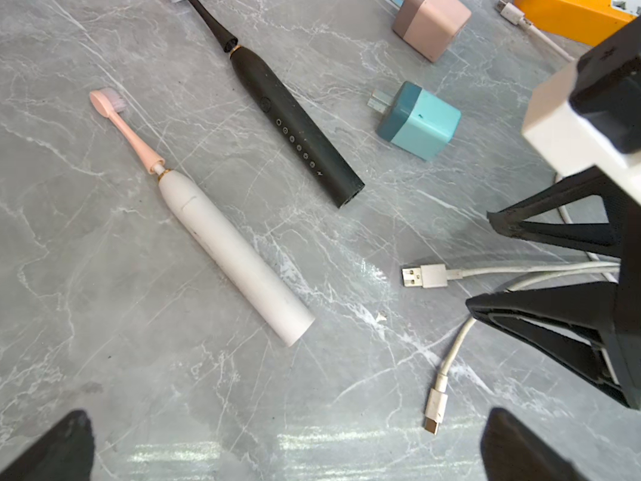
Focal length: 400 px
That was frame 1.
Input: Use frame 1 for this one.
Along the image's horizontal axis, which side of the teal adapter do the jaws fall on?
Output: Left
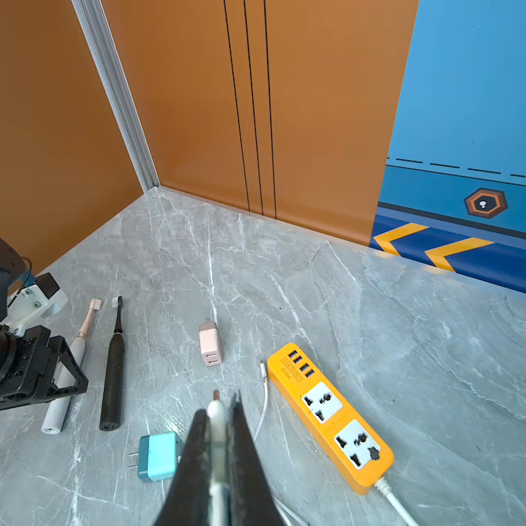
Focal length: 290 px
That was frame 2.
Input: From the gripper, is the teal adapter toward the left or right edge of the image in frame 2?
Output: Left
